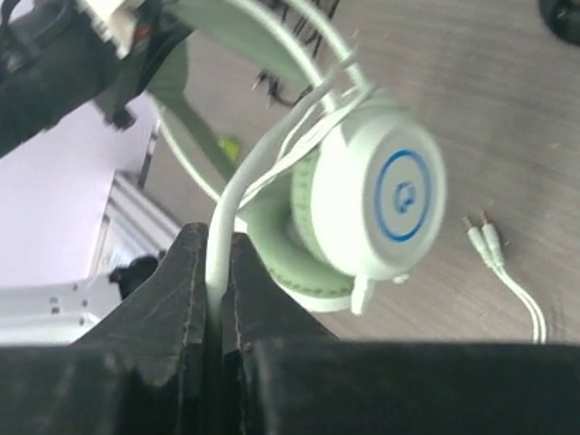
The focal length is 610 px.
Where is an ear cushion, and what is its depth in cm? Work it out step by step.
Position in the image: (299, 271)
Endpoints: (260, 193), (324, 298)
Size in pixels = √((324 - 260)² + (298 - 193)²) = 123 px
True size ≈ 7.4 cm
Distance = focal length · true size / size in pixels = 610 · 7.4 / 123 = 36.7 cm
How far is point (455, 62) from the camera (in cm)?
49.5
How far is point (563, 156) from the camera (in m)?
0.42
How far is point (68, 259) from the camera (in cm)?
95.0
